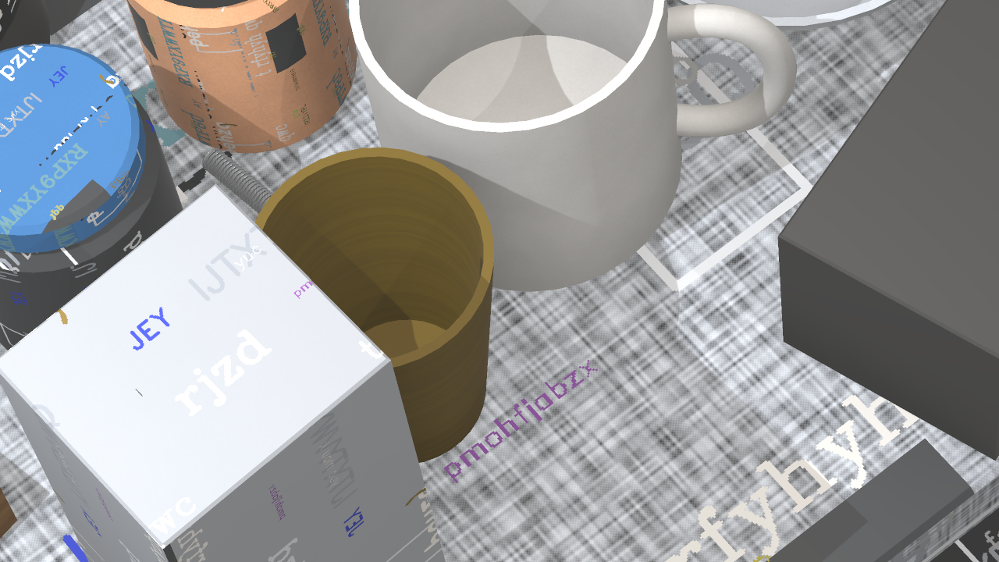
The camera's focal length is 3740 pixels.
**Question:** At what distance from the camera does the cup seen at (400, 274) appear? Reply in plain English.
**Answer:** Roughly 112.2 cm.

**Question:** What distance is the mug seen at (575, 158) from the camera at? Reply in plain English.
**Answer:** The depth is 107.9 cm.

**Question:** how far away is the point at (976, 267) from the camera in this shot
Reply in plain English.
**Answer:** It's roughly 105.8 cm from the lens.

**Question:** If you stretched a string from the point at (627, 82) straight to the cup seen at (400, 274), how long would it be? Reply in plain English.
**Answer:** That's roughly 10.4 cm.

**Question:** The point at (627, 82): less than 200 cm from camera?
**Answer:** yes

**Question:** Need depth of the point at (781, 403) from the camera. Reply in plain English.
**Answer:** About 112.3 cm from the camera.

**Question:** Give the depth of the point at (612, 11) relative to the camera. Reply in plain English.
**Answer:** Approximately 115.2 cm.

